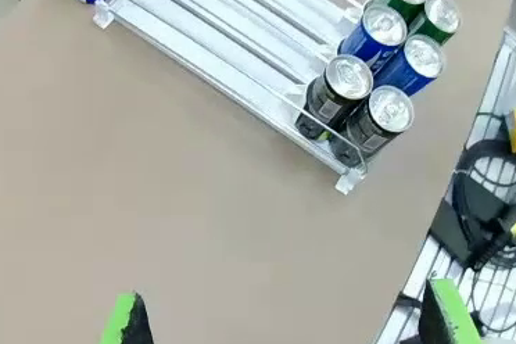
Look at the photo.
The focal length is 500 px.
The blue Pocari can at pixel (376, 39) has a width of 4.9 centimetres.
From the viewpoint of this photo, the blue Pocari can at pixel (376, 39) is 50.6 centimetres away.
